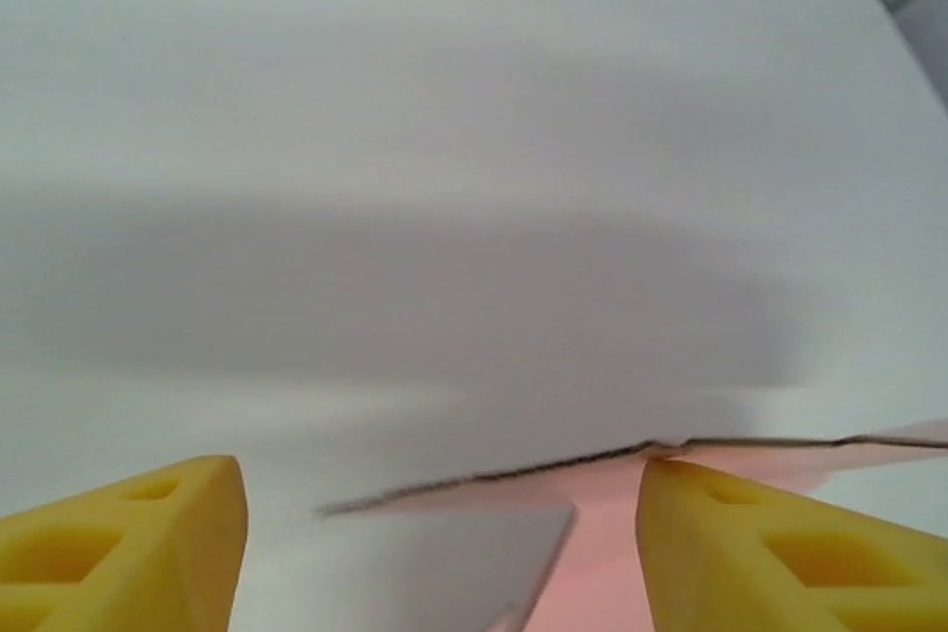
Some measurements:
Query: Left/right offset of the paper box at x=607, y=589 with respect to the end effector? Report lengths in centimetres.
Result: 6.4 cm right
Query: how far till the fingertips are even with the paper box at x=607, y=589
Report lengths in centimetres.
Result: 12.1 cm
Query: What is the vertical displacement of the paper box at x=607, y=589 from the gripper axis in the gripper frame? Report lengths in centimetres.
Result: 18.1 cm down
